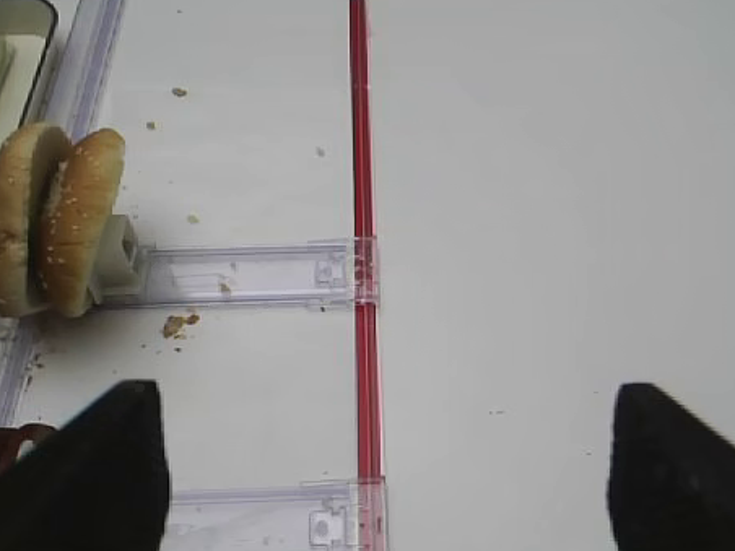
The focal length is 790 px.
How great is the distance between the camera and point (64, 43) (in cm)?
50.2

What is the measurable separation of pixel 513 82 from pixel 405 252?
0.489ft

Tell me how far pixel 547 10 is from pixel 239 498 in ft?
1.221

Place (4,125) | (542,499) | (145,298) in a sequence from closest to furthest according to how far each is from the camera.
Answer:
(542,499) < (145,298) < (4,125)

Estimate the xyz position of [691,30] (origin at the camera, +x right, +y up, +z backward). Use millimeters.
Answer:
(216, 163, -516)

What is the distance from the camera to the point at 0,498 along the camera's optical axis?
87 mm

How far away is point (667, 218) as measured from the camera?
430 mm

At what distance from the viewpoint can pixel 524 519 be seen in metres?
0.342

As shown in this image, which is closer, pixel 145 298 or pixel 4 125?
pixel 145 298

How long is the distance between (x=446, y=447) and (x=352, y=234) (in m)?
0.125

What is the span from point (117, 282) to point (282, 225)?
0.089m

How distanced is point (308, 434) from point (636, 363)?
160 millimetres

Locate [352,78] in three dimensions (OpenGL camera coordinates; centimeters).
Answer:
(-1.0, 12.3, -49.0)

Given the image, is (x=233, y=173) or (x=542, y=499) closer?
(x=542, y=499)

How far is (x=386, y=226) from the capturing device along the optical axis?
42.6cm

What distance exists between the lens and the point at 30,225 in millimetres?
334

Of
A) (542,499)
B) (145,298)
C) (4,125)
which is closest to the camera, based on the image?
(542,499)

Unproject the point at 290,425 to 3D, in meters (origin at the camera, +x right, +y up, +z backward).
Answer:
(-0.035, -0.067, -0.366)

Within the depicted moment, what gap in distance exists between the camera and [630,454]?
10.9 cm

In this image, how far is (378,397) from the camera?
37.2 cm

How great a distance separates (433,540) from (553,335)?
0.377ft

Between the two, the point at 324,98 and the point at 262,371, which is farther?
the point at 324,98

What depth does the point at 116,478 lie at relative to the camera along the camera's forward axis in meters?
0.102
